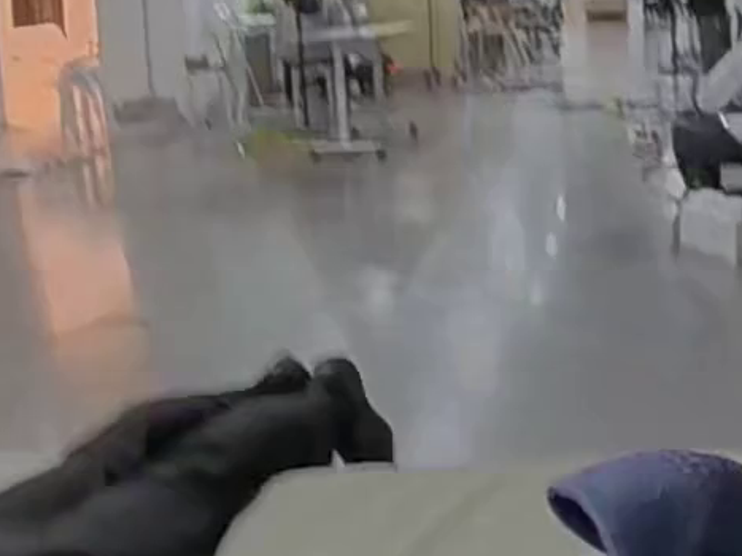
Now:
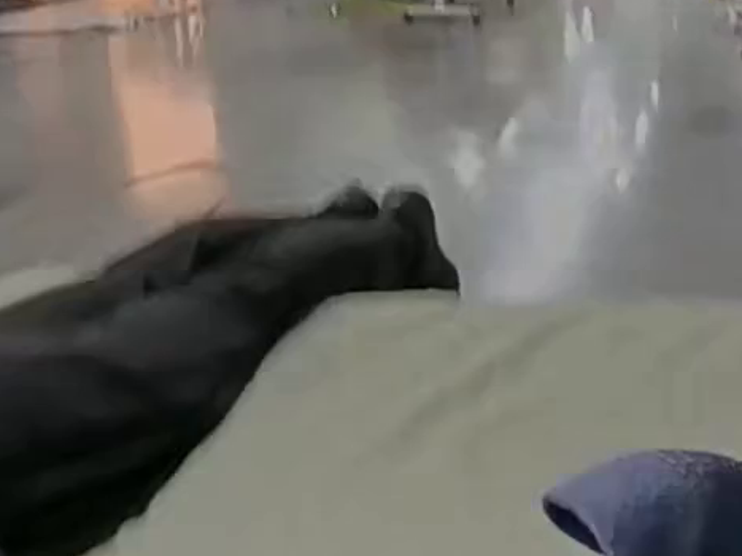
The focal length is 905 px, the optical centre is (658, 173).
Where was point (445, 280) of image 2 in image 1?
[380, 447]
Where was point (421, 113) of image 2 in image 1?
[333, 253]
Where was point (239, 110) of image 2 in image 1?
[152, 256]
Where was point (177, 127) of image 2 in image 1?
[92, 276]
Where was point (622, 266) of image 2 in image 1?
[540, 399]
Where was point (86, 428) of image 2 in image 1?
out of view
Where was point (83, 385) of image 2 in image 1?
out of view
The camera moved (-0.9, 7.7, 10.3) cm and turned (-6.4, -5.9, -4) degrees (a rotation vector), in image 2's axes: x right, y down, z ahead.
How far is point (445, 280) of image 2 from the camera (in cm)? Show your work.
Same point in image 1: (380, 447)
Lens distortion: too large to triangulate
Estimated depth ≈ 134.2 cm
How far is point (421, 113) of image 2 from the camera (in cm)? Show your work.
Same point in image 1: (333, 253)
Lens distortion: too large to triangulate
Estimated depth ≈ 345.8 cm
